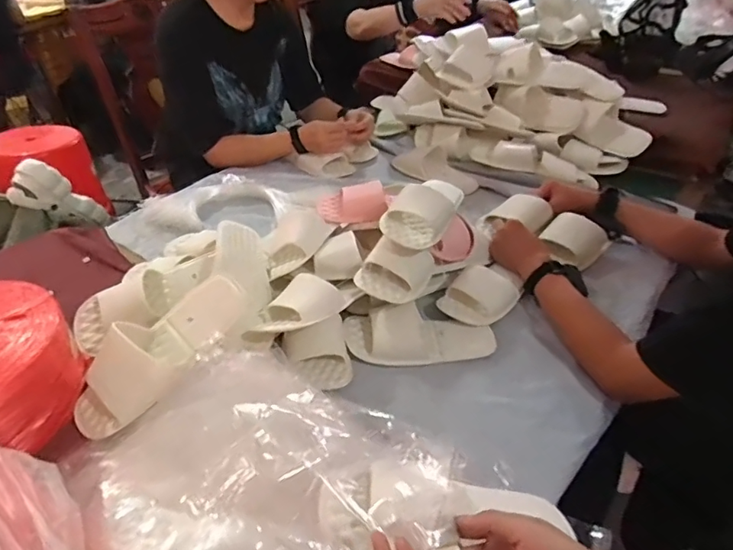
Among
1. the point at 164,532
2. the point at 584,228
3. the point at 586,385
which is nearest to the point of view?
the point at 164,532

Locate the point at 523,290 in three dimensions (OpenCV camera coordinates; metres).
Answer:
(0.259, 0.026, 0.833)

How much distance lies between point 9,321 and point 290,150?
0.68m

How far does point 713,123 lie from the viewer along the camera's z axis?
113.8cm

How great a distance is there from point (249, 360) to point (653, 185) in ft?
3.29

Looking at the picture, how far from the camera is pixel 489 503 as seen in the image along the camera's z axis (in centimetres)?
51.4

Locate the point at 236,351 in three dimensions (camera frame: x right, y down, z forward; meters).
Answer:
(-0.162, 0.095, 0.620)

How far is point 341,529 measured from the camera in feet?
1.45

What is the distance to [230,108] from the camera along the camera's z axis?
121.9cm

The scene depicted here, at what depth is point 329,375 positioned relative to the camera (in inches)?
28.14

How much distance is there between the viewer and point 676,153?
1097mm

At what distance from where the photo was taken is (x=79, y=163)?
49.85 inches

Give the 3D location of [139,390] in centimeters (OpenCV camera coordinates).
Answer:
(-28.8, 14.6, 62.7)

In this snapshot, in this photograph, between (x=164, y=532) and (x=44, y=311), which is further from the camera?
(x=44, y=311)

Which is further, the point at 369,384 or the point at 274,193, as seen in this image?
the point at 274,193

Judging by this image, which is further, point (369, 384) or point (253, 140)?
point (253, 140)

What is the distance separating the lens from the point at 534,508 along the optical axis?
52.0 centimetres

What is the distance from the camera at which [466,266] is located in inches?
33.40

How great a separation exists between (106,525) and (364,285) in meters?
0.42

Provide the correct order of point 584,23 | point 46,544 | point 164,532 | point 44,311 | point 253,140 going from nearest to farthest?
point 46,544
point 164,532
point 44,311
point 253,140
point 584,23

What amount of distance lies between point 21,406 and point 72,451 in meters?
0.09

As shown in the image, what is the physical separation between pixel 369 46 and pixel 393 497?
60.58 inches

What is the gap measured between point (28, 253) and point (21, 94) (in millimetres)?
1560
